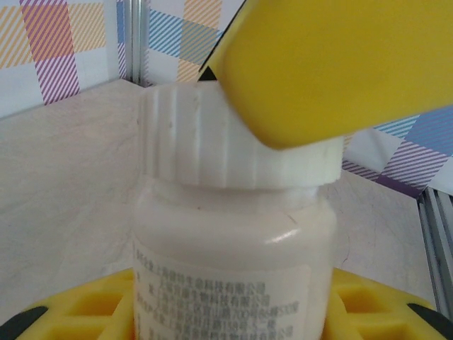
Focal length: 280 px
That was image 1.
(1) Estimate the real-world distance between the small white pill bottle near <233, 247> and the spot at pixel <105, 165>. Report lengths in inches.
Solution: 16.8 in.
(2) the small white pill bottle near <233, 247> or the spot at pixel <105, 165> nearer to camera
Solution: The small white pill bottle near <233, 247>.
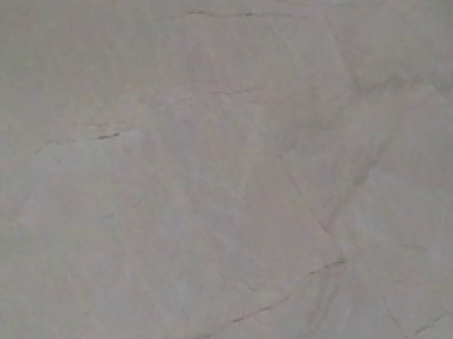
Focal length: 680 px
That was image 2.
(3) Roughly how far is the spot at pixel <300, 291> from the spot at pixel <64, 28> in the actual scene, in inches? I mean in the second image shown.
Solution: 5.7 in.
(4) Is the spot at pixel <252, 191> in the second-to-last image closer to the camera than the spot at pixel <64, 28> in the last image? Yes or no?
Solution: Yes.
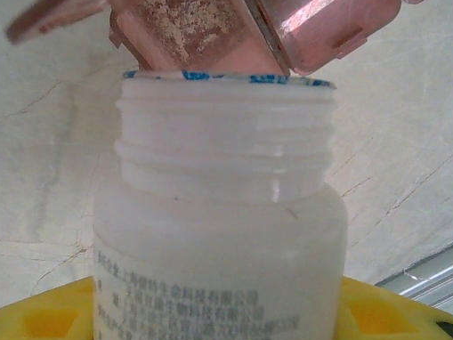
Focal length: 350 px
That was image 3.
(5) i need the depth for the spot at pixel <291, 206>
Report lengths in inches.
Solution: 2.4 in.
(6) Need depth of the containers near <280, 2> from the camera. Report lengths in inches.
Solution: 2.8 in.
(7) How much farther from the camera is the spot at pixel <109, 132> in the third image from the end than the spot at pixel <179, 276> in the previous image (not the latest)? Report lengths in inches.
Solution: 10.0 in.
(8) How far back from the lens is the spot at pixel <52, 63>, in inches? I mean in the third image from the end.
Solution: 20.6 in.
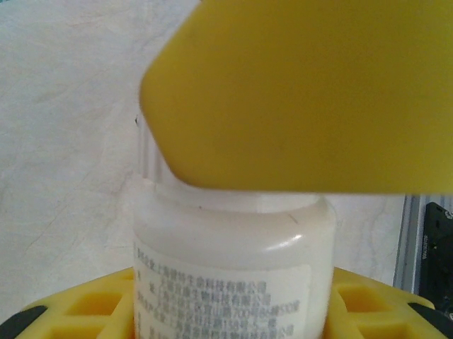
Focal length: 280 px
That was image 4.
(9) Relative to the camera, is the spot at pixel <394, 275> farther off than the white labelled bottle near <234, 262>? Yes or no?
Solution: Yes.
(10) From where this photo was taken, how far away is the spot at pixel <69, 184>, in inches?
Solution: 12.2 in.
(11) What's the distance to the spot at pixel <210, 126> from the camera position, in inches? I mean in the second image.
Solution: 10.4 in.
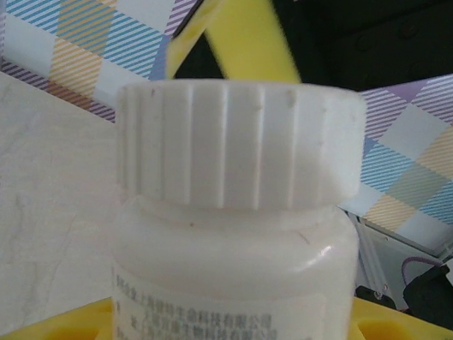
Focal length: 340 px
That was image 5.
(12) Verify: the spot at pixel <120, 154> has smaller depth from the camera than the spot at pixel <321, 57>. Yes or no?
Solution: Yes.
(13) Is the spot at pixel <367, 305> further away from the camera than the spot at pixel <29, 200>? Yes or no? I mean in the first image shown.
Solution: No.
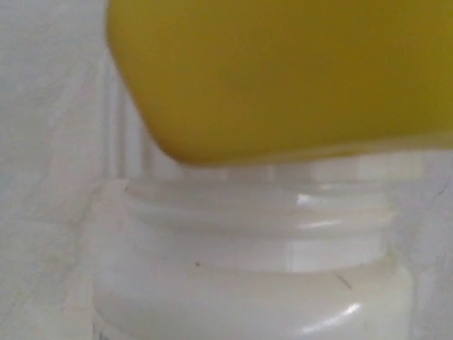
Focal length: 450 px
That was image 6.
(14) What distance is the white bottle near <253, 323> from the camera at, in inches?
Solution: 1.8 in.
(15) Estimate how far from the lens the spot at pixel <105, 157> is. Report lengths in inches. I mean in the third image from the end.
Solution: 13.4 in.
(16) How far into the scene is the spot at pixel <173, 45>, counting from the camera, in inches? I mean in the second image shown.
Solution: 10.1 in.
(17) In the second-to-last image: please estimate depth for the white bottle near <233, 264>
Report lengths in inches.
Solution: 2.0 in.
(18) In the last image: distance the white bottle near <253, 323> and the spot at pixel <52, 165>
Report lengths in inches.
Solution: 13.0 in.
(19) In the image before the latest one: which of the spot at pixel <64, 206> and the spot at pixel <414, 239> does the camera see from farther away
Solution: The spot at pixel <414, 239>.
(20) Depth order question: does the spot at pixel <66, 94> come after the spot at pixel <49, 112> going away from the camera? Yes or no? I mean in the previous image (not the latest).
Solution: Yes.
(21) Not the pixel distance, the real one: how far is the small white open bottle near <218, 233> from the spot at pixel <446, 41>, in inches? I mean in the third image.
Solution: 4.3 in.
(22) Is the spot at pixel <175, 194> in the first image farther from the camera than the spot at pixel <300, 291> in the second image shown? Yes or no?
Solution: No.
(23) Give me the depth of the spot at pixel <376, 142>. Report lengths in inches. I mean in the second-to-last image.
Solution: 25.4 in.
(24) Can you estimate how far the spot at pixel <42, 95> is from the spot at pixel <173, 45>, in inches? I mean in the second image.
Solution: 2.3 in.
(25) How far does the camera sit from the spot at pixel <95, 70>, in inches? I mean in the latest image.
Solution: 16.1 in.
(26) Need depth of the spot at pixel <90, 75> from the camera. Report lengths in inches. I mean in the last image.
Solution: 15.9 in.
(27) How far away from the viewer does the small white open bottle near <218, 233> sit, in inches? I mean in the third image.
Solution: 2.2 in.
